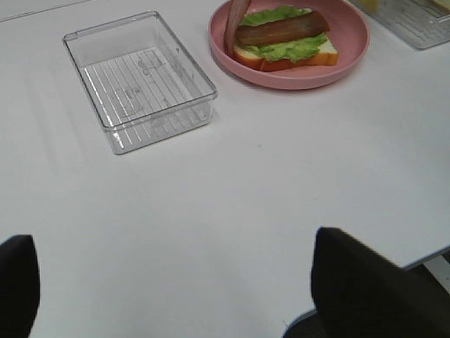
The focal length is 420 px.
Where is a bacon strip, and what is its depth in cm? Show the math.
Position in the image: (310, 24)
Endpoints: (237, 39), (326, 20)
Size in pixels = sqrt((326 - 237)^2 + (39 - 20)^2) = 91 px
True size ≈ 12.2 cm
Depth = focal length * true size / size in pixels = 420 * 12.2 / 91 = 56.3 cm
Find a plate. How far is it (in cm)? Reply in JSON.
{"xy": [349, 34], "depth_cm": 58.1}
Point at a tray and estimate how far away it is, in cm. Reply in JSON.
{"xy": [151, 94], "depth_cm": 54.2}
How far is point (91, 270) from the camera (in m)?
0.385
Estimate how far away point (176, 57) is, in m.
0.550
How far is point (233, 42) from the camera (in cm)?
55.6
